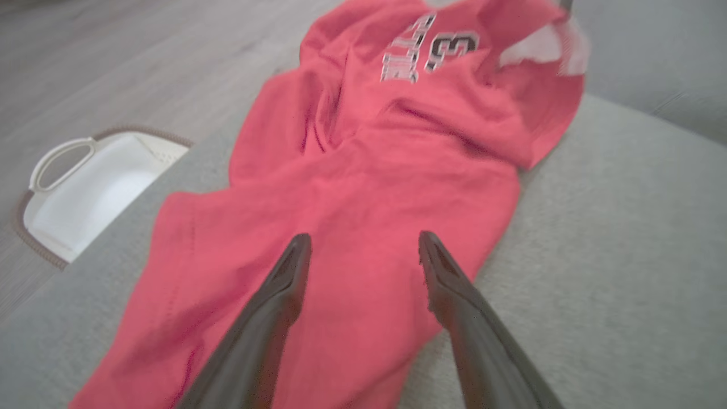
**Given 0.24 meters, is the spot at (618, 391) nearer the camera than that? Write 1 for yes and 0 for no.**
1

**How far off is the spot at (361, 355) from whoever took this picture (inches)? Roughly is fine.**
approx. 4 inches

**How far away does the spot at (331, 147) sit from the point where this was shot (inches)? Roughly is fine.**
approx. 7 inches

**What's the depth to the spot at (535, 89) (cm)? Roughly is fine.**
approx. 19 centimeters

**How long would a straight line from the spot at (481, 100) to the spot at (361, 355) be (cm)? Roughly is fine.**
approx. 16 centimeters

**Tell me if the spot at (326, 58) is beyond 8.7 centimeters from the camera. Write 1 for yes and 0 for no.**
1

